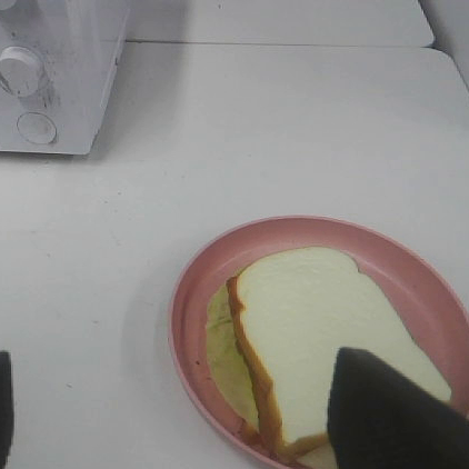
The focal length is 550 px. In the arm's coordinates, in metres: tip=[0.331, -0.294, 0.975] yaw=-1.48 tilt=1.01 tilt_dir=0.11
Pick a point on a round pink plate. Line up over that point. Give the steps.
Round pink plate: at (198, 278)
Where the gripper would land: below the picture
Gap right in the picture ≈ 0.023 m
Gap up in the picture ≈ 0.187 m
Picture right, in the arm's axes = (cos(yaw), sin(yaw)) = (cos(-1.48), sin(-1.48)) = (0.091, -0.996)
Picture up, in the arm's axes = (-sin(yaw), cos(yaw)) = (0.996, 0.091)
Move = gap right * picture right + gap up * picture up = 0.023 * (0.091, -0.996) + 0.187 * (0.996, 0.091) = (0.188, -0.006) m
Target = tip + move = (0.331, -0.294) + (0.188, -0.006) = (0.519, -0.300) m
Length of the move = sqrt(0.188^2 + (-0.006)^2) = 0.188 m
Already lined up (within 0.02 m)? 0.188 >= 0.02, so no
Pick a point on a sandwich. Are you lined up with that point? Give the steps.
Sandwich: at (320, 339)
Where the gripper would land: below the picture
Gap right in the picture ≈ 0.096 m
Gap up in the picture ≈ 0.115 m
Picture right, in the arm's axes = (cos(yaw), sin(yaw)) = (cos(-1.48), sin(-1.48)) = (0.091, -0.996)
Picture up, in the arm's axes = (-sin(yaw), cos(yaw)) = (0.996, 0.091)
Move = gap right * picture right + gap up * picture up = 0.096 * (0.091, -0.996) + 0.115 * (0.996, 0.091) = (0.123, -0.085) m
Target = tip + move = (0.331, -0.294) + (0.123, -0.085) = (0.454, -0.379) m
Length of the move = sqrt(0.123^2 + (-0.085)^2) = 0.150 m
Lined up (within 0.02 m)? 0.150 >= 0.02, so no
